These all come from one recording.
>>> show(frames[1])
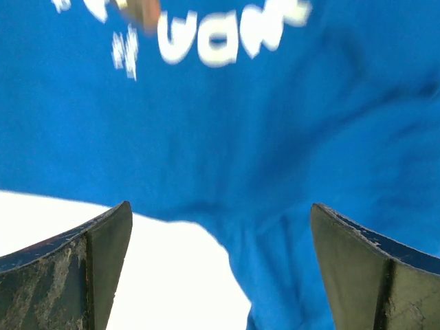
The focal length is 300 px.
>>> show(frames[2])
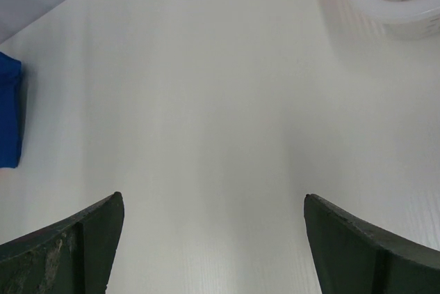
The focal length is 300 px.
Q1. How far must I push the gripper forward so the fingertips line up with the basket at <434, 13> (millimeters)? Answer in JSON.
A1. {"answer_mm": 110}

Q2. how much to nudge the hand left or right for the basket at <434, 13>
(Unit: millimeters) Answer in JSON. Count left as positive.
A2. {"left_mm": -139}

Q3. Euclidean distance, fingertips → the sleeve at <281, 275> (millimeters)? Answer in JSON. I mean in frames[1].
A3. {"answer_mm": 129}

